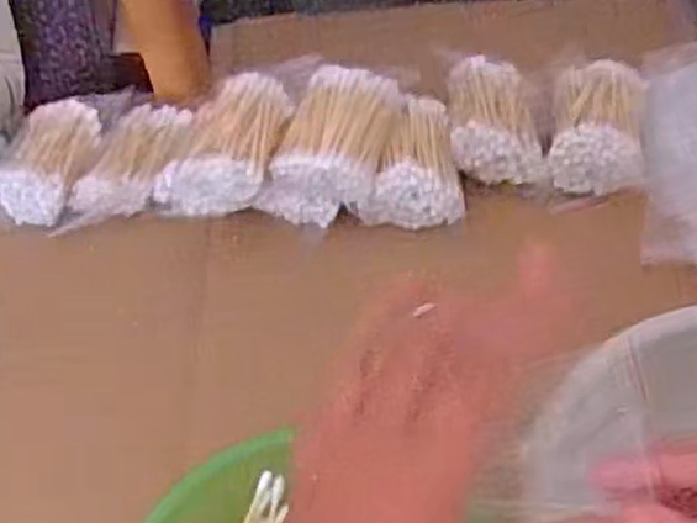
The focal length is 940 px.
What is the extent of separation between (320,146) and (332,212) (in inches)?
1.78

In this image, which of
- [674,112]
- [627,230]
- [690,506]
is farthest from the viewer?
[674,112]

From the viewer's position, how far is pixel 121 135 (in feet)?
1.934

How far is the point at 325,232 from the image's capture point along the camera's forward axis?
0.544 meters

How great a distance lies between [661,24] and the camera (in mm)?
627

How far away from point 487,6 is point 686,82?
15.5 cm

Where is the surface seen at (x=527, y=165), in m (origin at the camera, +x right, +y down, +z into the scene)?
(0.102, -0.055, 0.539)

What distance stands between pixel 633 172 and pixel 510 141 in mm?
69

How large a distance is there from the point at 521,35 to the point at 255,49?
19.0cm

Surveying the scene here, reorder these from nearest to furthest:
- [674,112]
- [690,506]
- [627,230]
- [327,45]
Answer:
[690,506], [627,230], [674,112], [327,45]

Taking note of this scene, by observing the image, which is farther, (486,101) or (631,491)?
(486,101)

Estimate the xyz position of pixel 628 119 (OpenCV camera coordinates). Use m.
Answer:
(0.159, -0.081, 0.537)

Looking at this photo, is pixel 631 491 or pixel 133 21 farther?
pixel 133 21

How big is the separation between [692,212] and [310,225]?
211mm

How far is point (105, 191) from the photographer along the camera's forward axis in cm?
55.5

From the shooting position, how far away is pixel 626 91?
0.542 metres

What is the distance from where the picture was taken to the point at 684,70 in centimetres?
59.4

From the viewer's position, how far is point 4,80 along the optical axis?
61.4 centimetres

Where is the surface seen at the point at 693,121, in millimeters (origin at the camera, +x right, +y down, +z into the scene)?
(204, -83, 557)

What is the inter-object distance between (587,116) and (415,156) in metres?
0.100

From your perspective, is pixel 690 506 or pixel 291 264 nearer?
pixel 690 506

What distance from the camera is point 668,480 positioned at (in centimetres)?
29.7

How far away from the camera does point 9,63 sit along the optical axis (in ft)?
1.992
